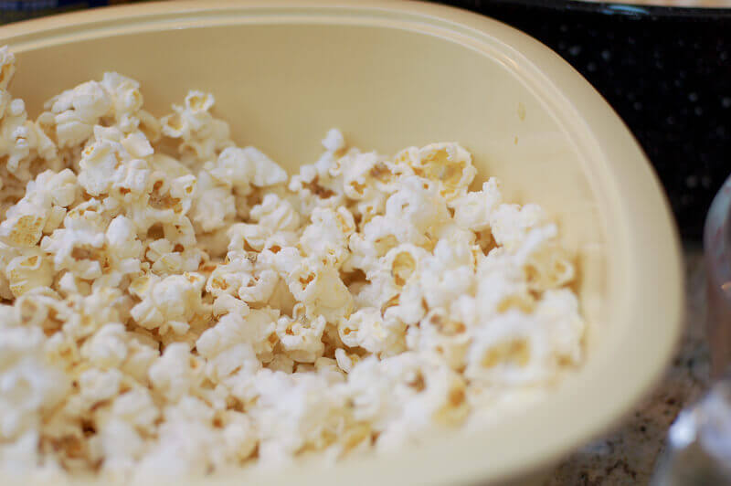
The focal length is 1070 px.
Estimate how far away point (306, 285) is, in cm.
43.2
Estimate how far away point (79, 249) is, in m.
0.415
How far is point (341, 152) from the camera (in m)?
0.494
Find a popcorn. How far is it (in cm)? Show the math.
Location: (167, 301)
Edges: (132, 307), (200, 296)
Apparent size = sqrt((200 - 132)^2 + (307 - 296)^2) = 69 px
Physical size: about 2.7 cm
Distance = focal length * physical size / apparent size = 1070 * 2.7 / 69 = 41.9 cm
